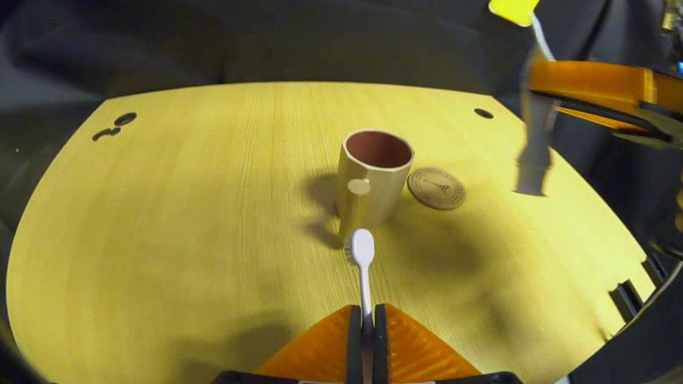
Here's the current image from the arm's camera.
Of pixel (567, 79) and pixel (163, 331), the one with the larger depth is pixel (163, 331).
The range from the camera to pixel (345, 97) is 57.2 centimeters.
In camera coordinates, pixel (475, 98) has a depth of 68.7 centimeters.
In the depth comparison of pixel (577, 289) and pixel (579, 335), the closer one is pixel (579, 335).
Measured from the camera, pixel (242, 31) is 45.0 centimeters away.
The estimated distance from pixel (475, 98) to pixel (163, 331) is 86.5 centimeters.
